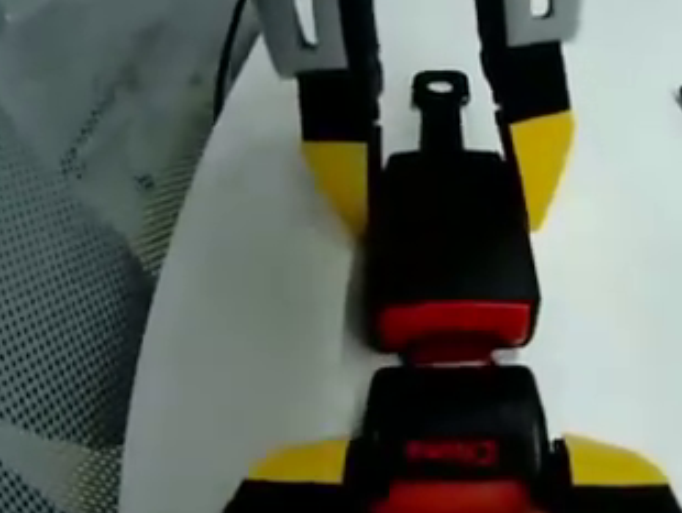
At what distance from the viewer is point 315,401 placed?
0.144m

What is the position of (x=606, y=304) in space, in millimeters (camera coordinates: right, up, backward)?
(92, -18, -144)

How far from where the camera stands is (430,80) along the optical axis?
0.722ft

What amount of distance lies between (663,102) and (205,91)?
26.6 centimetres

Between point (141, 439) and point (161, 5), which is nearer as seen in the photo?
point (141, 439)

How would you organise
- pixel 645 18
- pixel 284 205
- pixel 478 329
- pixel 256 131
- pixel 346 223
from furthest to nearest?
pixel 645 18 > pixel 256 131 > pixel 284 205 > pixel 346 223 > pixel 478 329

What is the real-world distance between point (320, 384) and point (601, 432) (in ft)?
0.298

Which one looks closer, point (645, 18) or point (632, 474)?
point (632, 474)

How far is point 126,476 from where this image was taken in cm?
13.8

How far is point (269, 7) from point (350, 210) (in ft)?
0.233

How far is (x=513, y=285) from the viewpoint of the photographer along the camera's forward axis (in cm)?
12.3

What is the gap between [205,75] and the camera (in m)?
0.267

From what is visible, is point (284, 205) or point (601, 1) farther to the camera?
point (601, 1)

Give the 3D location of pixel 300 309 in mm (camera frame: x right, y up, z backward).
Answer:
(-15, -18, -164)

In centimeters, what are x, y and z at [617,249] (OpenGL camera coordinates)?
(10.4, 0.2, -15.5)

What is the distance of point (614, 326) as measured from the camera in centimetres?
13.8

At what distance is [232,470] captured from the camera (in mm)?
135

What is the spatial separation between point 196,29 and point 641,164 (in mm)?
264

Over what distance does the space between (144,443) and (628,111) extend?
26.2 centimetres

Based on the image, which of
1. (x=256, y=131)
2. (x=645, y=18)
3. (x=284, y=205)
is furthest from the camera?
(x=645, y=18)

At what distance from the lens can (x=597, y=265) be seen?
0.501ft

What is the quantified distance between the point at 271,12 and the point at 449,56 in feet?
0.482

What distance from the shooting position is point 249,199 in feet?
0.647
